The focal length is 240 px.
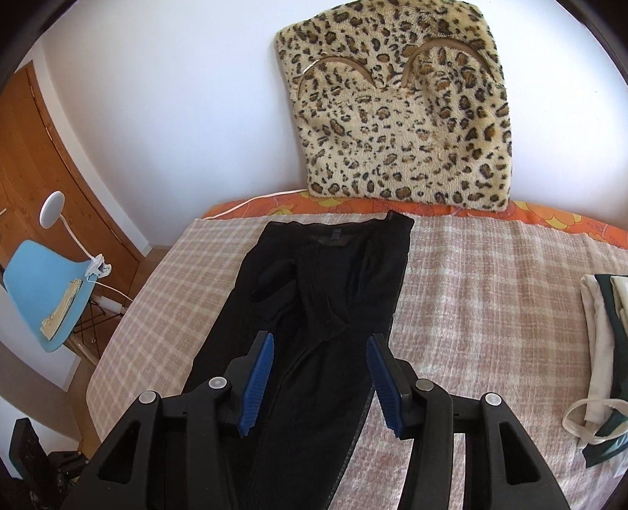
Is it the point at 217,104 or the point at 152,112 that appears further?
the point at 152,112

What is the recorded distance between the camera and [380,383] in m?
0.084

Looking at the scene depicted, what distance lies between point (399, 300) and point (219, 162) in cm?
63.2

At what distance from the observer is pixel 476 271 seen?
0.241m

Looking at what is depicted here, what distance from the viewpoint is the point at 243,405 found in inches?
2.55

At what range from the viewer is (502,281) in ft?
0.715

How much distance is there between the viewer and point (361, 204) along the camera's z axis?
0.408 m

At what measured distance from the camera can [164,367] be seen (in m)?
0.288

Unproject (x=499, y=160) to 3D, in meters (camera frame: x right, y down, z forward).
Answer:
(0.264, -0.143, 0.257)

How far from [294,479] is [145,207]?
4.617 ft

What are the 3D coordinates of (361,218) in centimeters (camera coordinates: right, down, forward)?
(7.3, -5.6, 37.0)

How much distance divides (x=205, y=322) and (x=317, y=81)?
1.401 ft

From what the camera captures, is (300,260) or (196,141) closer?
(300,260)

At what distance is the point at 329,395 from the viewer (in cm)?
19.6

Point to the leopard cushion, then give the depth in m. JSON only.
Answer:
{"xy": [397, 113], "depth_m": 0.312}

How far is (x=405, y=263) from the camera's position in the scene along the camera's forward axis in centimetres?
27.7

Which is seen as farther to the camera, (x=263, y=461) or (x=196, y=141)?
(x=196, y=141)

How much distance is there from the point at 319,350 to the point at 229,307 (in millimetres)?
149
